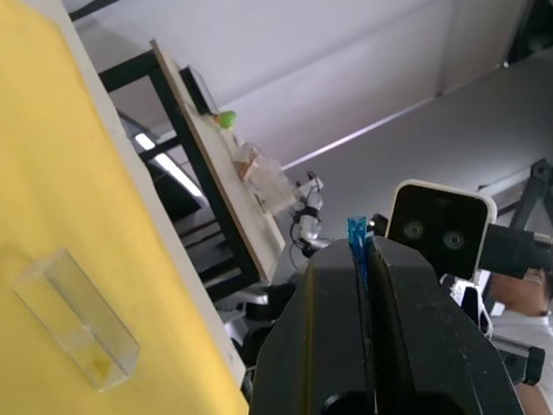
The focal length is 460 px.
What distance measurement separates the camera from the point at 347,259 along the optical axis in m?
0.081

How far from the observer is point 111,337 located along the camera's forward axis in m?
0.295

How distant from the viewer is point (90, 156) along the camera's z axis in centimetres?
48.4

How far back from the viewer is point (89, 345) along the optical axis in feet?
0.924

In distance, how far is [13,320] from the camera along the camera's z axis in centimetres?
25.5

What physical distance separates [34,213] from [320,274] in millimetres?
303

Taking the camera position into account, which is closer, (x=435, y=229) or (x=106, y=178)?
(x=435, y=229)

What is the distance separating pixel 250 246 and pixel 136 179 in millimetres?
807

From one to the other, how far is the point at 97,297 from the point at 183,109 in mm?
1127

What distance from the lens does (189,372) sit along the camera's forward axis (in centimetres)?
46.5

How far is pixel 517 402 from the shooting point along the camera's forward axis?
0.186 feet

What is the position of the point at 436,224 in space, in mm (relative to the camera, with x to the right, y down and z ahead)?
(71, 7, 202)

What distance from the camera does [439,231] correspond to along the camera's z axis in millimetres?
201

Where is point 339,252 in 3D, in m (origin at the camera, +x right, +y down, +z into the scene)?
(0.011, 0.008, 0.085)

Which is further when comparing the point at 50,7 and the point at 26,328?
the point at 50,7

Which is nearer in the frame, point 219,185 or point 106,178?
point 106,178

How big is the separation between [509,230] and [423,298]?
0.153 m
